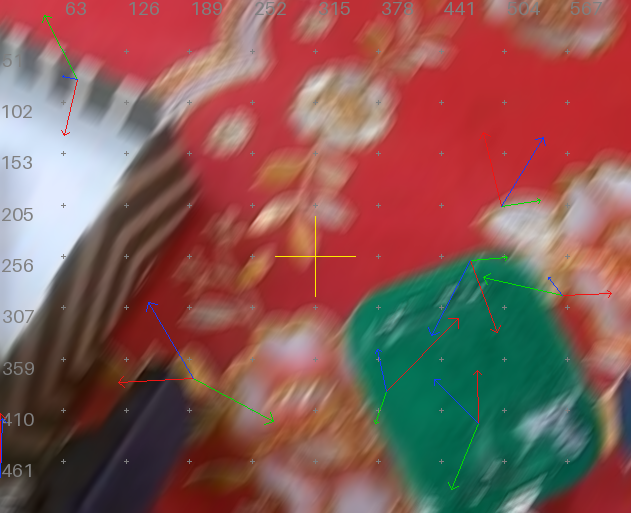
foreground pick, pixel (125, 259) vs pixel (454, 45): Pixel (125, 259).
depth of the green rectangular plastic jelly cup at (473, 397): 11.0 cm.
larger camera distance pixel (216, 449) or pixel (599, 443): Pixel (216, 449).
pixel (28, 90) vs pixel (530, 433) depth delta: 3.2 cm.
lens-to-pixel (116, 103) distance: 12.0 cm.
